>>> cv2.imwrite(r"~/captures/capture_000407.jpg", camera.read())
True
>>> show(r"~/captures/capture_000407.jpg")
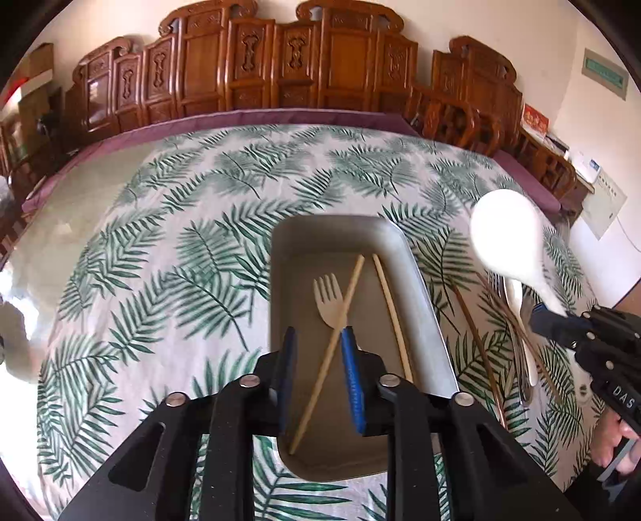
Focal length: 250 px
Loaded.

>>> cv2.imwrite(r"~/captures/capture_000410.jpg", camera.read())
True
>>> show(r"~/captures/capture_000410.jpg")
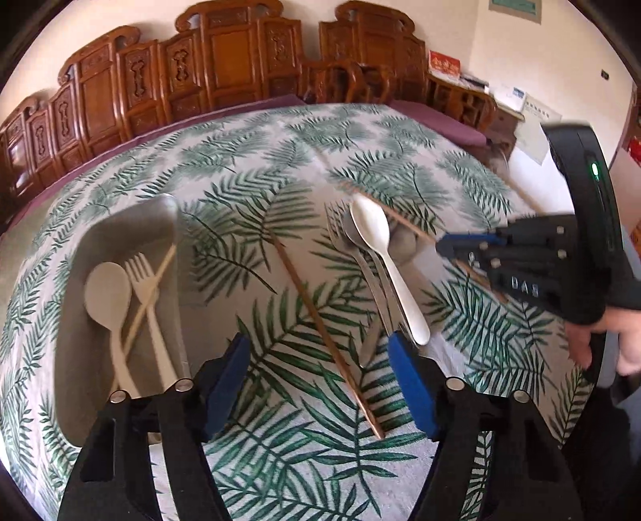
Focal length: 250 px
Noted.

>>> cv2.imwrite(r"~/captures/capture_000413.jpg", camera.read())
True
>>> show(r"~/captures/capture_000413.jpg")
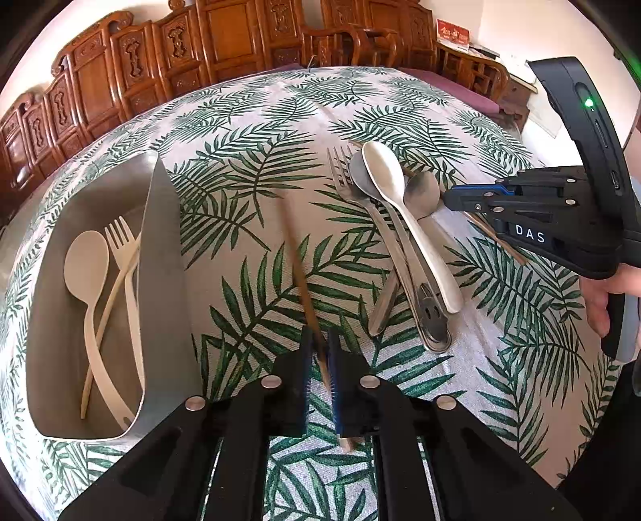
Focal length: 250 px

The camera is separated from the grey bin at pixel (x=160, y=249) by 11.7cm.
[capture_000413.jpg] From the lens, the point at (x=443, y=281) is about 13.7cm away.
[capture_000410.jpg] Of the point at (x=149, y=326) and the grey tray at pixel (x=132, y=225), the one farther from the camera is the grey tray at pixel (x=132, y=225).
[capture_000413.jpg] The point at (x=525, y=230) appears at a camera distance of 9.9cm.
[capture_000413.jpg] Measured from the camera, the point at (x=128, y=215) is 17.8cm away.
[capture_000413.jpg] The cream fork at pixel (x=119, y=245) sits 14.7cm from the camera.
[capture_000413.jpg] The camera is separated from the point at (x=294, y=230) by 16.7cm.
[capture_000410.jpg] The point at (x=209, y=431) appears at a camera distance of 6.2cm.
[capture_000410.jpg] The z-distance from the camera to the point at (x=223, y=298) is 18.7cm.
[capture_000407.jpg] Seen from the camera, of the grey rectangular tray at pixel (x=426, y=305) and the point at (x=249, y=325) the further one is the point at (x=249, y=325).
